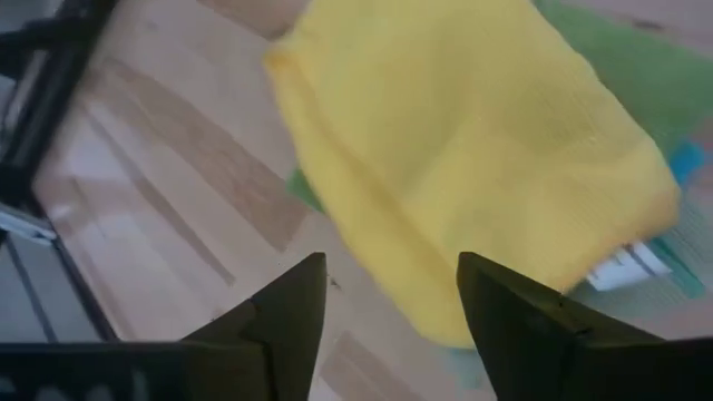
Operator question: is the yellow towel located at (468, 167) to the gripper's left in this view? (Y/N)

N

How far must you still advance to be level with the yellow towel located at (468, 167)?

73 mm ahead.

